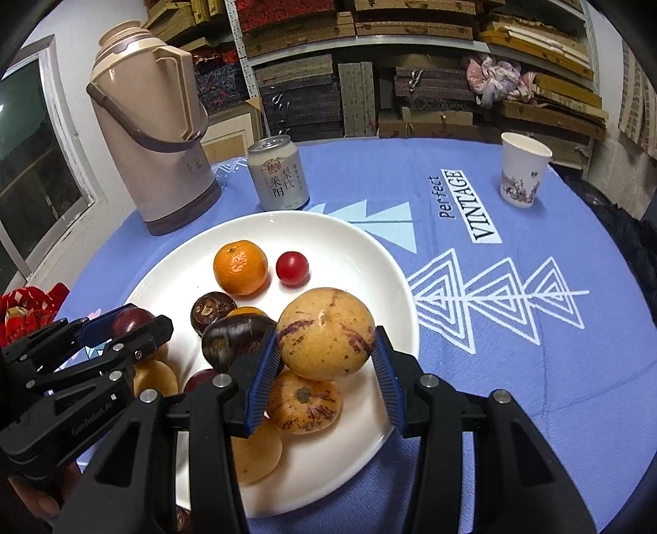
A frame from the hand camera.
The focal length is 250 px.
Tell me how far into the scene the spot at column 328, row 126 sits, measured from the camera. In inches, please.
From the viewpoint of this photo, the spot at column 328, row 126 is 44.1 inches away.

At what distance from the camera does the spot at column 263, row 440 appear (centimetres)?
The distance from the camera to the spot at column 263, row 440 is 9.5 centimetres.

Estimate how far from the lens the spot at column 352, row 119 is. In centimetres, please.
Seen from the camera, the spot at column 352, row 119 lies at a depth of 107.4 centimetres.

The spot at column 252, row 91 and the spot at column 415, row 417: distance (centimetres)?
The distance of the spot at column 252, row 91 from the spot at column 415, row 417 is about 140.4 centimetres.

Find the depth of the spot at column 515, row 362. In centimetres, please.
The spot at column 515, row 362 has a depth from the camera of 13.2 centimetres.

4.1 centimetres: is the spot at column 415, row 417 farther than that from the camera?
yes

